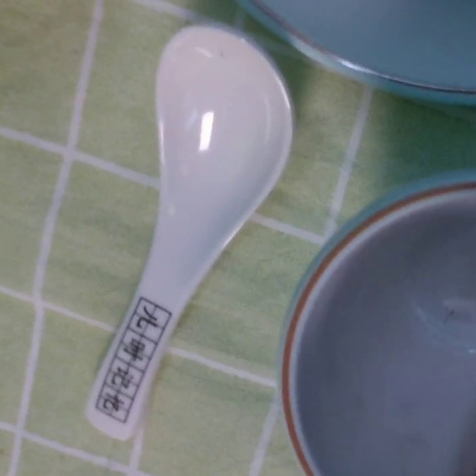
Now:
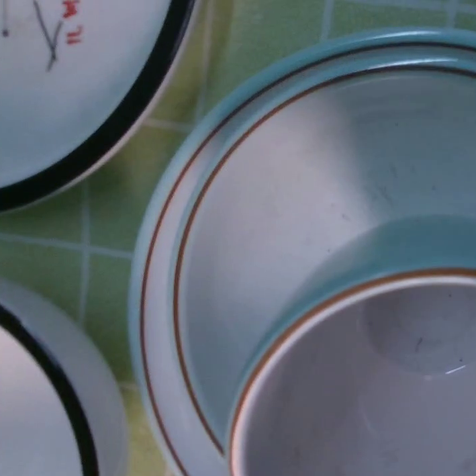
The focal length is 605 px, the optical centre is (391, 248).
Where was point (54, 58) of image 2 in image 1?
out of view
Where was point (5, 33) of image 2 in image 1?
out of view
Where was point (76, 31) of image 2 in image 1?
out of view
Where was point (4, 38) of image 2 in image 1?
out of view
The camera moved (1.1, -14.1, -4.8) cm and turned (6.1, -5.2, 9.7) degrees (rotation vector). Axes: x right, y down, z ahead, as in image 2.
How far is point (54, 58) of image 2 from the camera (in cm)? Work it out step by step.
Match in image 1: out of view, so can't triangulate
Estimated depth: about 20.3 cm
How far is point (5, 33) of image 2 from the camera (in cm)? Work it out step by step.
Match in image 1: out of view, so can't triangulate
Estimated depth: about 20.5 cm
